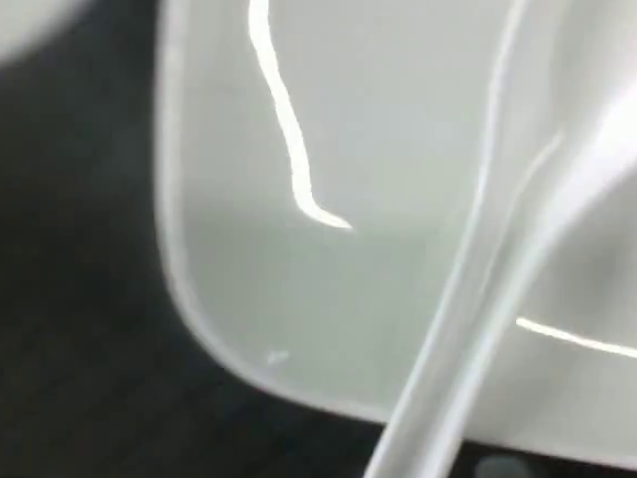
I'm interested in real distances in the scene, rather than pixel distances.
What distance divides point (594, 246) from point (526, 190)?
1.9 cm

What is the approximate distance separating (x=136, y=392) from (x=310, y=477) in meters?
0.04

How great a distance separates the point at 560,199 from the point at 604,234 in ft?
0.04

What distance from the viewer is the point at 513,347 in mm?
211

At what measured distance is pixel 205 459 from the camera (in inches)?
8.87

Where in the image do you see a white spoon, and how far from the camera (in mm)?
(623,77), 198 mm

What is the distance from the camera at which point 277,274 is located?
215mm

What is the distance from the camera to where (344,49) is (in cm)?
20.5

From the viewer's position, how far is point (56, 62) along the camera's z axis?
0.21 metres

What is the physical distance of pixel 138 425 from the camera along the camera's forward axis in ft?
0.74

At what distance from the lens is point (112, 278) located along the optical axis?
8.68 inches

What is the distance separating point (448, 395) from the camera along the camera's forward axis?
21.1 cm

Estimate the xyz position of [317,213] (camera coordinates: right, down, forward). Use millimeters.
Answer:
(0, -5, 211)

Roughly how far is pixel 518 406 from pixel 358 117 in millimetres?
71

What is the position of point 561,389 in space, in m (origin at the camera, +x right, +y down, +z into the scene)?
(0.052, 0.032, 0.211)
